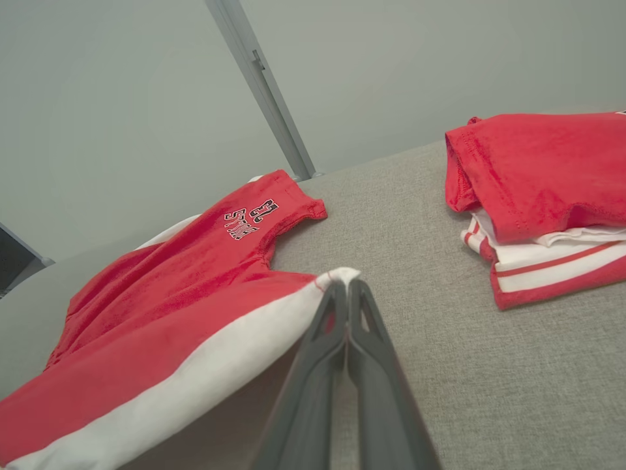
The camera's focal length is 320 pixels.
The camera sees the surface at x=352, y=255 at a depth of 11 in.
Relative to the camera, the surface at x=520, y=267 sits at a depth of 7 in.
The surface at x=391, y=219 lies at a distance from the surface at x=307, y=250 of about 3 in.
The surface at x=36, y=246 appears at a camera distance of 43 in.
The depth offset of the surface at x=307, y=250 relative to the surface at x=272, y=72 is -14 in.
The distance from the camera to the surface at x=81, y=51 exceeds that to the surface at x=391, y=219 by 16 in.
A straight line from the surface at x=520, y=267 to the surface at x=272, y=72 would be 24 in long.
